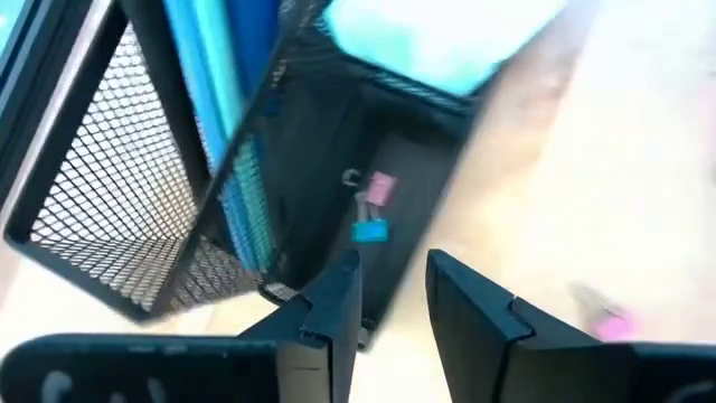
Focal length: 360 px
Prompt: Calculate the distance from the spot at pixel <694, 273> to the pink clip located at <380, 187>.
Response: I get 5.4 inches.

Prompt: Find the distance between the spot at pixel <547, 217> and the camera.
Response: 6.5 inches or so.

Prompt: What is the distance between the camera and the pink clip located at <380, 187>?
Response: 6.9 inches from the camera.

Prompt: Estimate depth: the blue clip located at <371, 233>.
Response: About 6.8 inches.

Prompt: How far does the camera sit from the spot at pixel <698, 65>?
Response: The spot at pixel <698, 65> sits about 6.3 inches away.

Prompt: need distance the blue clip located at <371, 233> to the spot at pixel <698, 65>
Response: 6.5 inches or so.

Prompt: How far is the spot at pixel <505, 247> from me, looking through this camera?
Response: Somewhere near 6.6 inches.

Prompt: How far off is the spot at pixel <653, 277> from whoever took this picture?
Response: The spot at pixel <653, 277> sits about 6.1 inches away.

